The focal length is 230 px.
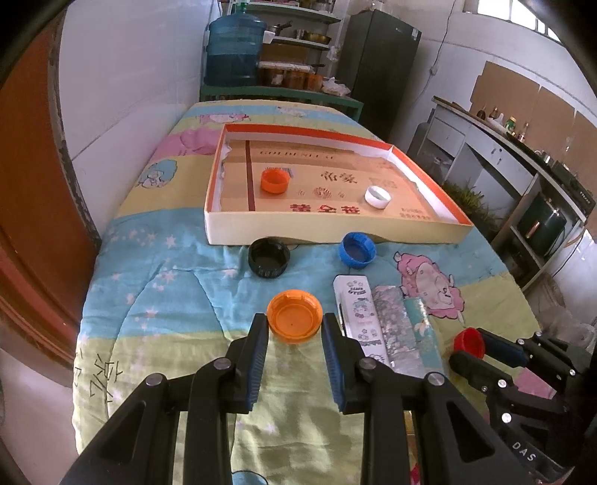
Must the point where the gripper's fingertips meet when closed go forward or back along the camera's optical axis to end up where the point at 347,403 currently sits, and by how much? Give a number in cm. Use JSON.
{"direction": "back", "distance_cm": 6.6}

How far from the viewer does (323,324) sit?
0.113m

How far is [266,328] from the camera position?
114 millimetres

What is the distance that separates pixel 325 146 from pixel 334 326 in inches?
13.01

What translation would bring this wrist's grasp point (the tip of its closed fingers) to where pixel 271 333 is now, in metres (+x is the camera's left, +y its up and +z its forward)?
(0.015, -0.010, 0.005)

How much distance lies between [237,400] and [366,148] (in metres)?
0.413

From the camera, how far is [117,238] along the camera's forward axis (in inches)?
6.28

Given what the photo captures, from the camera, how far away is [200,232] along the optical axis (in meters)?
0.178

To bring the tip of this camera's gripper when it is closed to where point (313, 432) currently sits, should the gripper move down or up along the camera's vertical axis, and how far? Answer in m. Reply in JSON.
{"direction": "down", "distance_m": 0.060}

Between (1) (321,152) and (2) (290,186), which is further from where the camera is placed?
(1) (321,152)

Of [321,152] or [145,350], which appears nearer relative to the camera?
[145,350]

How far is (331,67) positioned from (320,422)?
2362mm

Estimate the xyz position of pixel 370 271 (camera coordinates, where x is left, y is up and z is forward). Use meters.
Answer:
(-0.062, -0.010, 0.185)

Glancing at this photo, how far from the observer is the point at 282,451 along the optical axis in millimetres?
90

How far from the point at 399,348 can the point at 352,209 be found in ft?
0.517

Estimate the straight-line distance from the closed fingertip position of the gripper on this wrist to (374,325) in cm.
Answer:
5.3

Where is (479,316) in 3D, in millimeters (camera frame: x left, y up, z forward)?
(-186, -57, 173)

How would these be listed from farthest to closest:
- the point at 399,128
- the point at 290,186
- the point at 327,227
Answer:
the point at 399,128
the point at 290,186
the point at 327,227

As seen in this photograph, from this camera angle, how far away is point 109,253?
5.84 inches

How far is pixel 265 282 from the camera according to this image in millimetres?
160

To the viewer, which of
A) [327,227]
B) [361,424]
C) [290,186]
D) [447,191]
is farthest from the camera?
[447,191]

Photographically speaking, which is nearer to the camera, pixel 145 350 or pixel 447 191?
pixel 145 350

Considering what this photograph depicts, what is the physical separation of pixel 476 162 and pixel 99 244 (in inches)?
69.17

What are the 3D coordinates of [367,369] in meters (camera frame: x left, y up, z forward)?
(-0.026, -0.040, 0.074)

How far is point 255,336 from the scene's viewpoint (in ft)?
0.330

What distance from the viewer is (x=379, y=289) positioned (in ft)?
0.500

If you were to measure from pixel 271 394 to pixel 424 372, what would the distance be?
0.094 m
